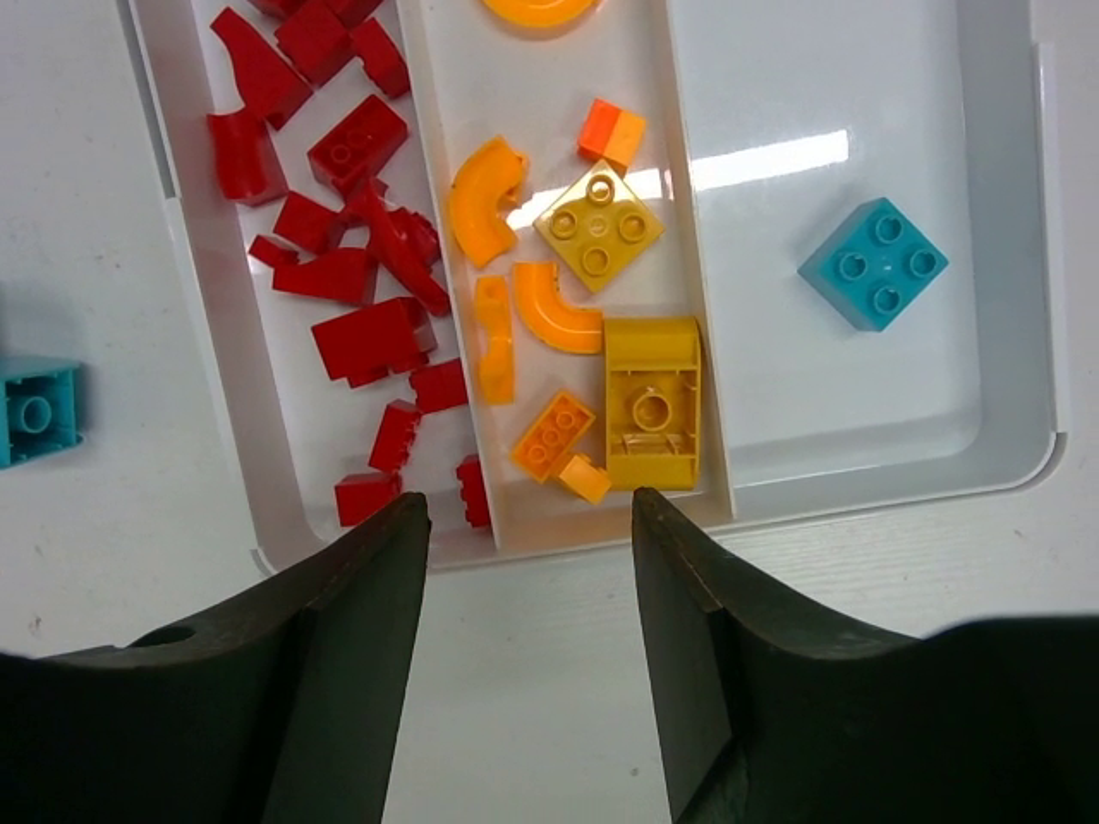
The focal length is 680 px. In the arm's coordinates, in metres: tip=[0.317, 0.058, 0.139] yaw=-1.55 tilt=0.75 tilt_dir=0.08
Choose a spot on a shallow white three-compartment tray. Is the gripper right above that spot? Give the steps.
Shallow white three-compartment tray: at (792, 110)
Where the gripper would land: (555, 436)
Error right in the picture: about 0.083 m
Error up in the picture: about 0.111 m
Picture right, in the arm's axes = (cos(yaw), sin(yaw)) = (cos(-1.55), sin(-1.55)) = (0.021, -1.000)
Picture up, in the arm's axes = (-sin(yaw), cos(yaw)) = (1.000, 0.021)
Move = error right * picture right + error up * picture up = 0.083 * (0.021, -1.000) + 0.111 * (1.000, 0.021) = (0.113, -0.081) m
Goal = tip + move = (0.317, 0.058) + (0.113, -0.081) = (0.430, -0.023) m
Distance to move = sqrt(0.113^2 + (-0.081)^2) = 0.139 m
Lined up (within 0.02 m)? 0.139 >= 0.02, so no
